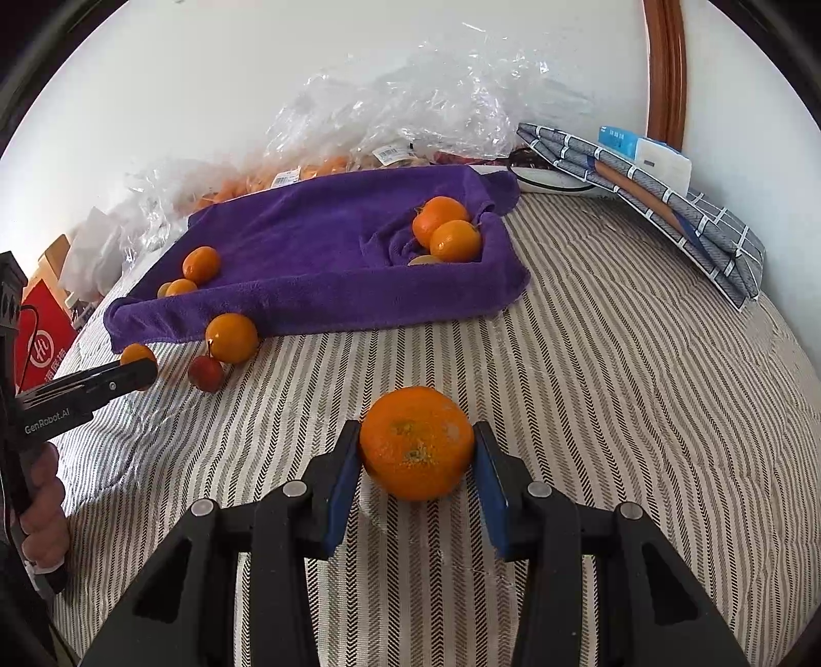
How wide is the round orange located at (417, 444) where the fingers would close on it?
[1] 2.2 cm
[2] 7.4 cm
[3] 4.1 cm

3

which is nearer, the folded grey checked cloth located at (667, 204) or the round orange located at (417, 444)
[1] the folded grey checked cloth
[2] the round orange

2

